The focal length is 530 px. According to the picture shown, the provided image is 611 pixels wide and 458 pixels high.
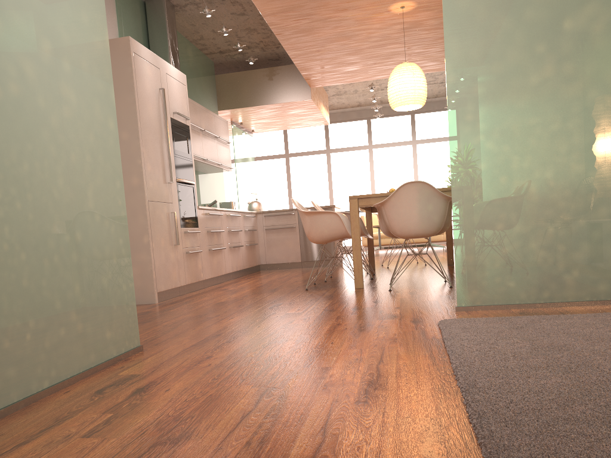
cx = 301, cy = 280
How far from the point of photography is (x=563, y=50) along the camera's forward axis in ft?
9.31

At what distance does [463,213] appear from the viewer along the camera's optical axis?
9.90 feet

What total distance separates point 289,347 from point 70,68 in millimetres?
1508

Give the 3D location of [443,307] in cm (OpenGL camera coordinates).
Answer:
(88, -17, -326)

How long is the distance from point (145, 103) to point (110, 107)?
236 centimetres

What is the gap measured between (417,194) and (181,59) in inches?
186

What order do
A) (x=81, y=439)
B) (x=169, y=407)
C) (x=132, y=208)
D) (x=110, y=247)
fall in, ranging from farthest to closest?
(x=132, y=208) → (x=110, y=247) → (x=169, y=407) → (x=81, y=439)

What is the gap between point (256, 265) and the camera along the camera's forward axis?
25.6 feet

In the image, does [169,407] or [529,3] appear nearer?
[169,407]

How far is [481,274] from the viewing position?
3032 mm

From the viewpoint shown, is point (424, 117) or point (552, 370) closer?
point (552, 370)

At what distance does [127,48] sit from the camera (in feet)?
14.6

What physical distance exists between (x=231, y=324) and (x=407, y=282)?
6.98ft

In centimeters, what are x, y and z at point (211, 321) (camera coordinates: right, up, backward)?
(-58, -27, -338)

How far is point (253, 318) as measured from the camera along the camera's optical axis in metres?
3.37

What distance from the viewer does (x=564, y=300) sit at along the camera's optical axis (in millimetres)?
2961

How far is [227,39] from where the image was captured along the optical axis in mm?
7655

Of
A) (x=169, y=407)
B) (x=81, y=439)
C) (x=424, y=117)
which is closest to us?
(x=81, y=439)

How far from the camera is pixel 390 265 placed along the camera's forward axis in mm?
7077

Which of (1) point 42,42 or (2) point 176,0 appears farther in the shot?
(2) point 176,0

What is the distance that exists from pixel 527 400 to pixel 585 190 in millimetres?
1910

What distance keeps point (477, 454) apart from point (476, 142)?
7.26ft

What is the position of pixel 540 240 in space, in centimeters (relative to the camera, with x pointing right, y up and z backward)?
(134, 22, -295)
